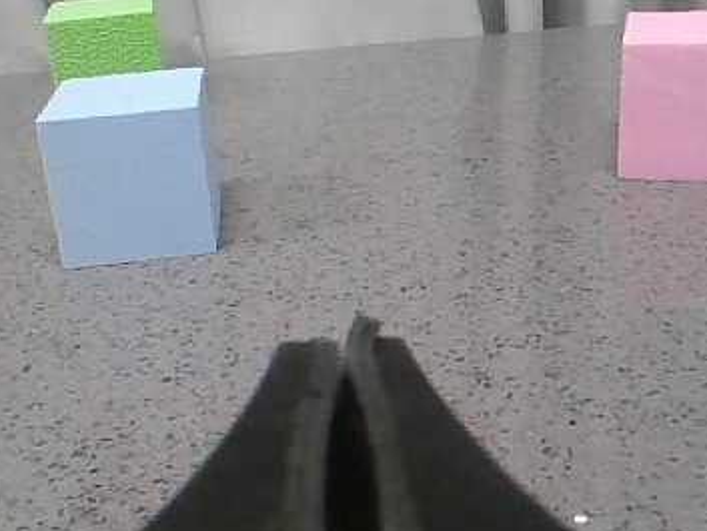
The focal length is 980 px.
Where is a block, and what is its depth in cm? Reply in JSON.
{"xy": [703, 73], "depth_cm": 39.4}
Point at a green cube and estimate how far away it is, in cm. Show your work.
Pixel: (99, 37)
Edges: (49, 44), (156, 29)
Apparent span = sqrt((156 - 49)^2 + (44 - 29)^2) = 108 px
Actual span: about 5.9 cm
Distance = focal length * actual span / apparent span = 980 * 5.9 / 108 = 53.5 cm
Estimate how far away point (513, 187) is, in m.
0.423
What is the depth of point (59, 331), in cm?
33.8
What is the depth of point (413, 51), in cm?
65.9
